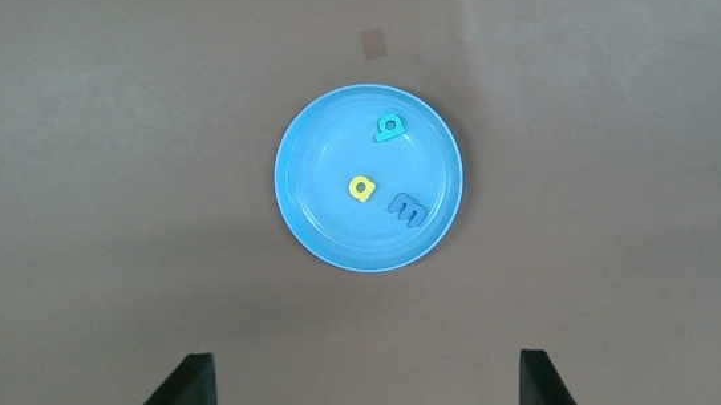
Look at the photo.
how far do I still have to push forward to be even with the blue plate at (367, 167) 39.4 cm.
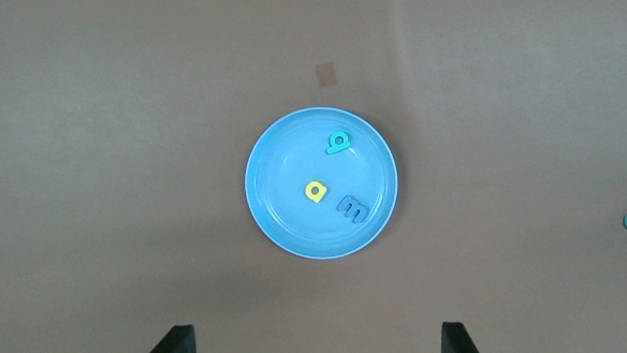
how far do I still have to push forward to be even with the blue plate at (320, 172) 39.4 cm.
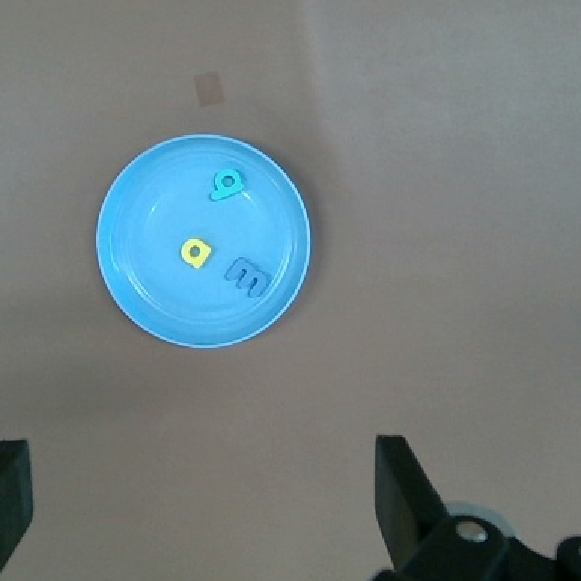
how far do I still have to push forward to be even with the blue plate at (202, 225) 39.4 cm.
